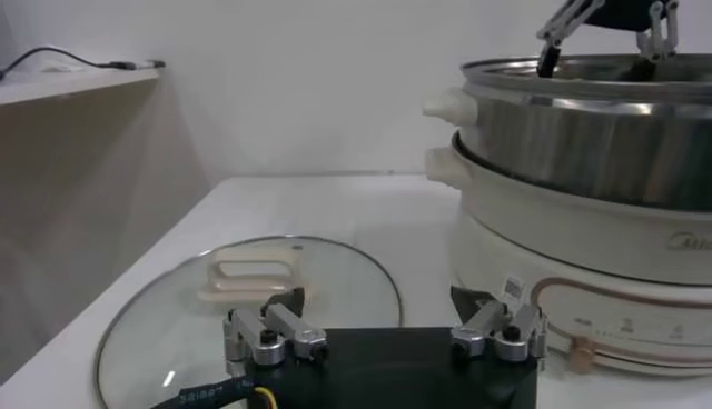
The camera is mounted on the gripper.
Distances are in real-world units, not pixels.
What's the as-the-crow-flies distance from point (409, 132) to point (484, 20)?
About 22.4 cm
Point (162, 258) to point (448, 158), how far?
About 39.4 cm
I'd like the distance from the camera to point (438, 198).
About 63.7 cm
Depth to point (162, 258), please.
About 49.4 cm
